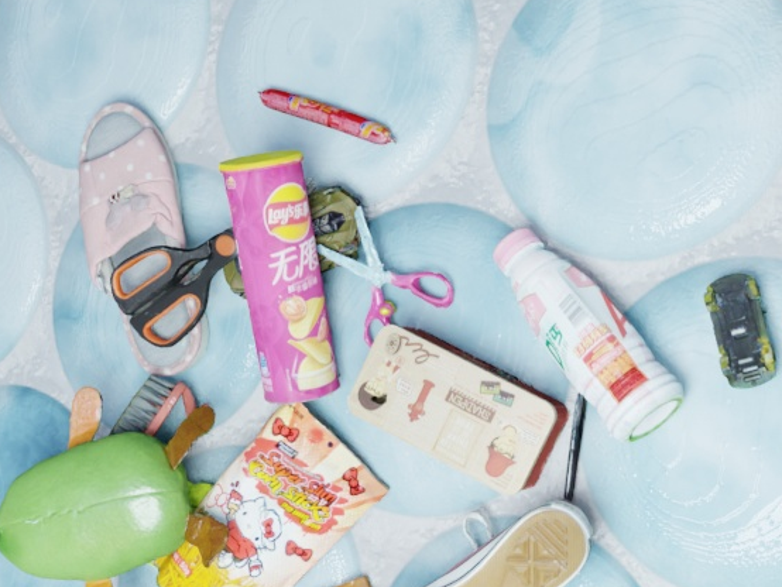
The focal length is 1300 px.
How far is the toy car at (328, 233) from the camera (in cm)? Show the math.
Edges: (223, 269), (356, 226)
Physical size ≈ 12.7 cm
Size in pixels = √((356 - 223)² + (269 - 226)²) = 140 px
Depth = focal length · physical size / size in pixels = 1300 · 12.7 / 140 = 117.9 cm
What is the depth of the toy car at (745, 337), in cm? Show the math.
Edges: (726, 274), (753, 387)
Physical size ≈ 9.1 cm
Size in pixels = √((753 - 726)² + (387 - 274)²) = 116 px
Depth = focal length · physical size / size in pixels = 1300 · 9.1 / 116 = 102.0 cm
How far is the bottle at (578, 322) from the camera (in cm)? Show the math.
Edges: (506, 236), (660, 426)
Physical size ≈ 19.9 cm
Size in pixels = √((660 - 506)² + (426 - 236)²) = 245 px
Depth = focal length · physical size / size in pixels = 1300 · 19.9 / 245 = 105.6 cm
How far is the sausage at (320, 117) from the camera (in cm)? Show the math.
Edges: (259, 92), (395, 138)
Physical size ≈ 13.0 cm
Size in pixels = √((395 - 259)² + (138 - 92)²) = 144 px
Depth = focal length · physical size / size in pixels = 1300 · 13.0 / 144 = 117.4 cm
